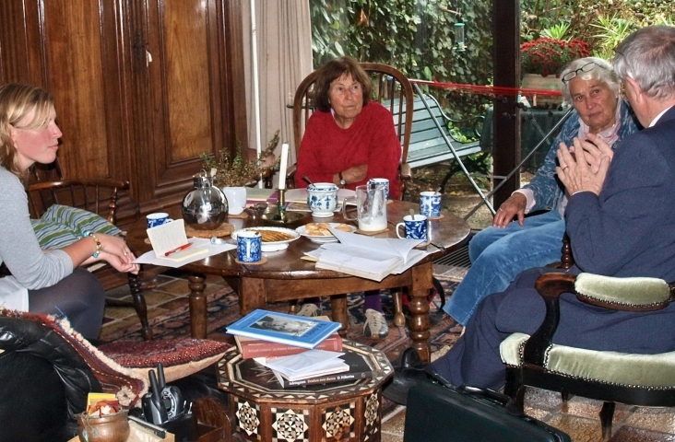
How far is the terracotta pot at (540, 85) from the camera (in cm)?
488.7
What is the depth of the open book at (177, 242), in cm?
266.0
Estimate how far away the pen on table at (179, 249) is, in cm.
269.3
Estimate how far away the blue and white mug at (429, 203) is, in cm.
304.9
